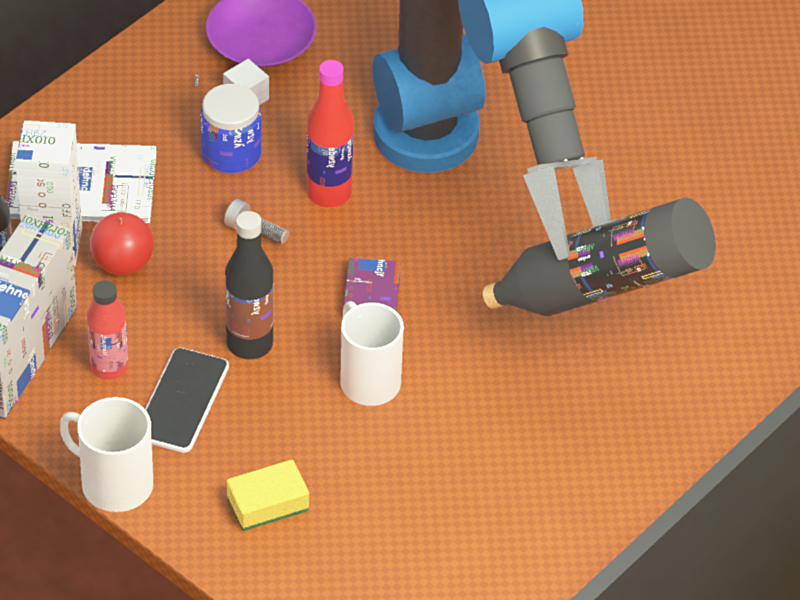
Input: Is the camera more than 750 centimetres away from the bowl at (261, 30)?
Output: Nope
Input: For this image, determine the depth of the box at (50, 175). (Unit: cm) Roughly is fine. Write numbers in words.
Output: Four hundred fourteen centimetres
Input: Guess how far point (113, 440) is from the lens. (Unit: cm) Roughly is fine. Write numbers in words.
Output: Four hundred five centimetres
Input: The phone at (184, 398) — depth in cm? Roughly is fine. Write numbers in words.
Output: Four hundred thirteen centimetres
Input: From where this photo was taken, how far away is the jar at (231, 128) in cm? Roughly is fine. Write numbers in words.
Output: Four hundred thirty-two centimetres
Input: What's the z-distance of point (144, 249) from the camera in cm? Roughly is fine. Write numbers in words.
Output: Four hundred twenty-three centimetres
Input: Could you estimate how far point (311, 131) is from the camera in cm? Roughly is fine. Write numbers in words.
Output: Four hundred twenty-six centimetres
